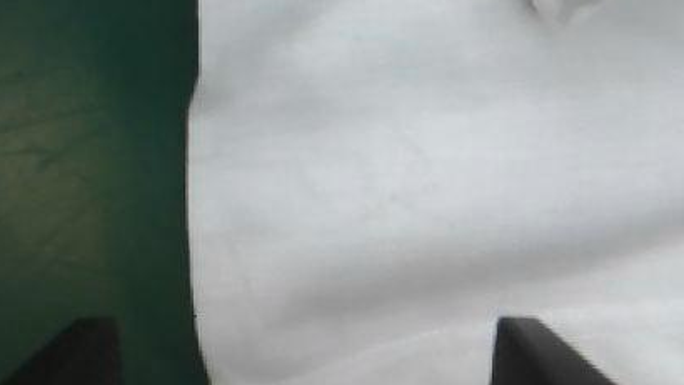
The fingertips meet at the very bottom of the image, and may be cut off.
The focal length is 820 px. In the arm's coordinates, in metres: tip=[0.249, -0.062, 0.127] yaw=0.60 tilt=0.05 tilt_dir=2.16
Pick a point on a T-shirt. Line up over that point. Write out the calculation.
T-shirt: pixel (446, 217)
Where the gripper would land: (311, 249)
Error right in the image ≈ 0.027 m
Error up in the image ≈ 0.007 m
Image right, in the arm's axes = (cos(yaw), sin(yaw)) = (cos(0.60), sin(0.60)) = (0.825, 0.565)
Image up, in the arm's axes = (-sin(yaw), cos(yaw)) = (-0.565, 0.825)
Move = error right × image right + error up × image up = 0.027 × (0.825, 0.565) + 0.007 × (-0.565, 0.825) = (0.018, 0.021) m
Goal = tip + move = (0.249, -0.062) + (0.018, 0.021) = (0.267, -0.041) m
Length of the move = √(0.018² + 0.021²) = 0.028 m
Lined up to begin with (within 0.02 m)? 0.028 ≥ 0.02, so no
